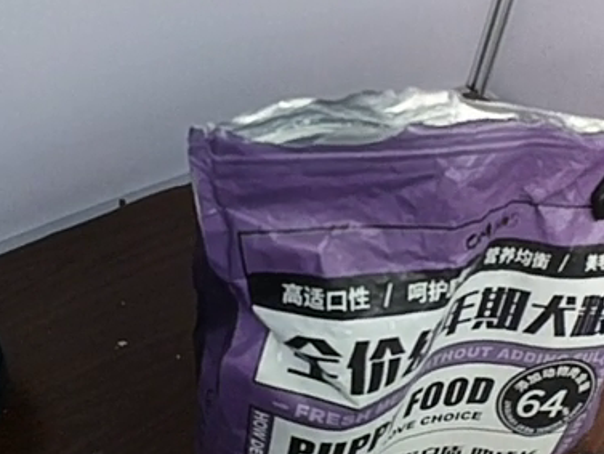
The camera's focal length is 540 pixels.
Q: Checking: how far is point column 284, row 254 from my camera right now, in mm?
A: 198 millimeters.
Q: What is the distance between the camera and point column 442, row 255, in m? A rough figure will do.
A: 0.21 meters.
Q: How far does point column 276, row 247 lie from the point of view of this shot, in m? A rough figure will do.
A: 0.20 meters.
